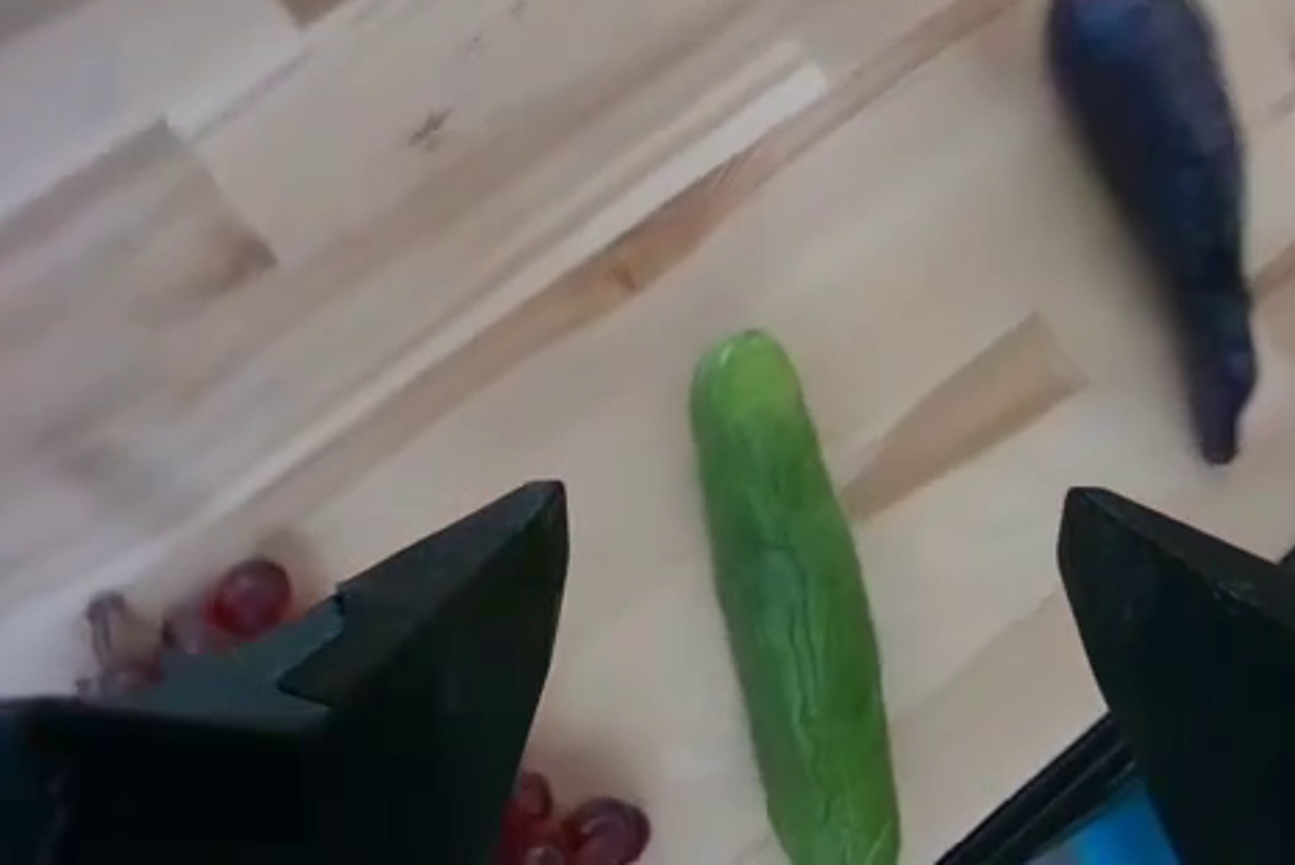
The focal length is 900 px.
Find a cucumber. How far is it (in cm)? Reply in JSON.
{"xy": [779, 527], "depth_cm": 24.1}
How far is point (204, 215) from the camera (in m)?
0.229
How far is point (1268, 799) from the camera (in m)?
0.073
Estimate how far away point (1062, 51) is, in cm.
26.6
